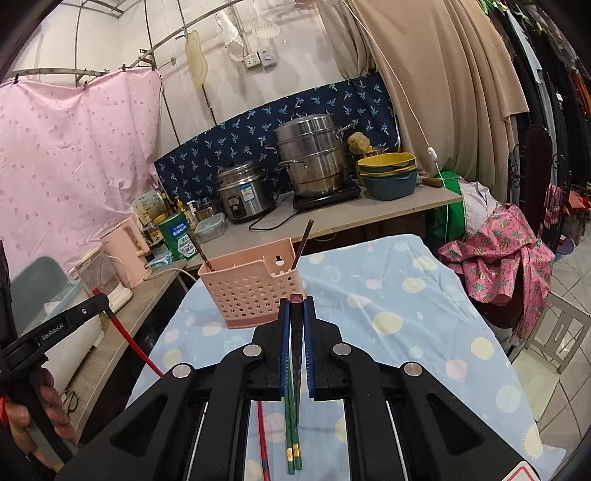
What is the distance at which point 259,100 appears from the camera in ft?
3.649

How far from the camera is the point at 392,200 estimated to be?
78.0cm

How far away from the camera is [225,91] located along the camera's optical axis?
1.079m

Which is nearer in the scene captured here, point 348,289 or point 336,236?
point 348,289

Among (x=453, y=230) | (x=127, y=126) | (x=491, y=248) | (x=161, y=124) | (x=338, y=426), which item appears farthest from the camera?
(x=161, y=124)

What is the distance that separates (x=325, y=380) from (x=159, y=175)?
1.547m

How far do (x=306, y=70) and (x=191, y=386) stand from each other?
1440mm

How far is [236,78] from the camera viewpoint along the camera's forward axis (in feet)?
3.413

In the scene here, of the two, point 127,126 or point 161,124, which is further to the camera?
point 161,124

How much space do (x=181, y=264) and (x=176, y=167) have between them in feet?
2.513

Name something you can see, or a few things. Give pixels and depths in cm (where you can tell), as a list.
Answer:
- red chopstick (263,440): 22.7 cm
- light blue dotted cloth (406,315): 35.7 cm
- dark chopstick (296,333)

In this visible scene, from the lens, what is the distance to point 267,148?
1146mm

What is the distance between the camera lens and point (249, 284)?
1.349 feet

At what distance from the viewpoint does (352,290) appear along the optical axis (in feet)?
1.522

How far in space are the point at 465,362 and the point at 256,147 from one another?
4.085 ft

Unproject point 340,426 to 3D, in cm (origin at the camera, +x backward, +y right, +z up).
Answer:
(-22.7, 5.6, -22.9)

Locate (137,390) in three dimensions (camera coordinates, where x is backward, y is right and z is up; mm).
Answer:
(-329, -340, -303)

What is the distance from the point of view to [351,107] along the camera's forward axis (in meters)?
1.011
